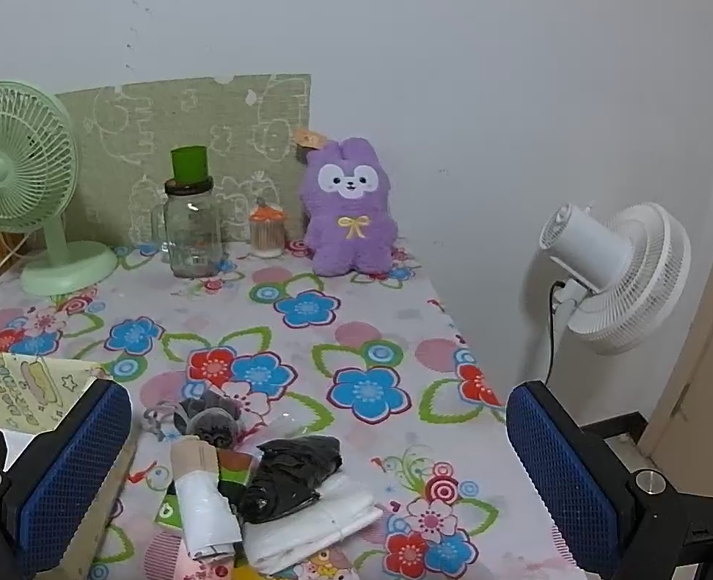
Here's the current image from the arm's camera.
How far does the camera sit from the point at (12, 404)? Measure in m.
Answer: 0.300 meters.
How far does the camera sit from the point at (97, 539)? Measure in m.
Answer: 0.249 meters.
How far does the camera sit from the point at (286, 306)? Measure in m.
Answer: 0.578 meters.
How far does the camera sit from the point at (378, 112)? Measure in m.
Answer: 0.705 meters.
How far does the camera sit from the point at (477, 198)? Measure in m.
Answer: 0.803 meters.
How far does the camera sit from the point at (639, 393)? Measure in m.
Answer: 1.193 meters.
